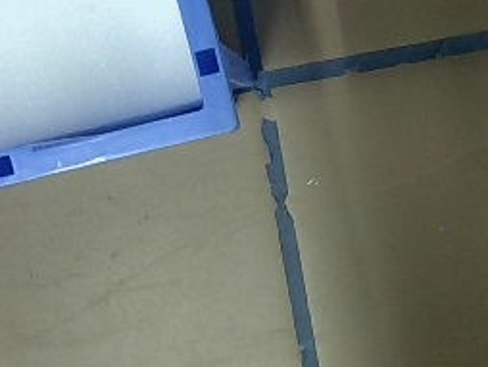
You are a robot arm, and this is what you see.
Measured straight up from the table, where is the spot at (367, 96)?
It's 0cm up.
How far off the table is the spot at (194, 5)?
Its height is 10cm.
